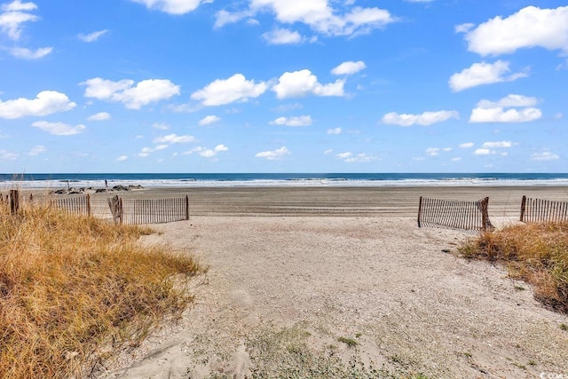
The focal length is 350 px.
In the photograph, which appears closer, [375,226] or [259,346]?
[259,346]

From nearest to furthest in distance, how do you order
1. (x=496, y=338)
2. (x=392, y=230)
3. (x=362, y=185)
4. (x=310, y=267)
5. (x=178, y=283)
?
(x=496, y=338) → (x=178, y=283) → (x=310, y=267) → (x=392, y=230) → (x=362, y=185)

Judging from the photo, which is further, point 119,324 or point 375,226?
point 375,226

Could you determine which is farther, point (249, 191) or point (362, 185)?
point (362, 185)

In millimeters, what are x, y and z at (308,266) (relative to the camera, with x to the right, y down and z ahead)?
(523, 1654, 7598)

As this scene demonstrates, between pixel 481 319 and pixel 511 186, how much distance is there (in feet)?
166

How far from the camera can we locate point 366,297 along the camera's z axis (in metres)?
5.74

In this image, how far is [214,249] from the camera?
9133 mm

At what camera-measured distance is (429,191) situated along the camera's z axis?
37.5 m

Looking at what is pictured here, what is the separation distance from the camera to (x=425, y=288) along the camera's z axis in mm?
6223

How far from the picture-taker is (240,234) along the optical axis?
36.8ft

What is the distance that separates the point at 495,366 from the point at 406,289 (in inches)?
90.7

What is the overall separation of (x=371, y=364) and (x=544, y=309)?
131 inches

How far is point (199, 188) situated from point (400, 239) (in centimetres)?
3430

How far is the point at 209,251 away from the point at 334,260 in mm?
3139

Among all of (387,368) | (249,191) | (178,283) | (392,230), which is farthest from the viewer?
(249,191)

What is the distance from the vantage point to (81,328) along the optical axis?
4.19m

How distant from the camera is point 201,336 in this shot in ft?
14.6

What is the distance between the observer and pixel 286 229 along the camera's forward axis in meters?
12.1

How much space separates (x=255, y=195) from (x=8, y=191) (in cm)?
2167

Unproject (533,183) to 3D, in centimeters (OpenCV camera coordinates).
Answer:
(4203, -105, 5969)

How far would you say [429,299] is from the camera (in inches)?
223

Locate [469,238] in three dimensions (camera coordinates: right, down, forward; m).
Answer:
(5.11, 1.34, 9.75)
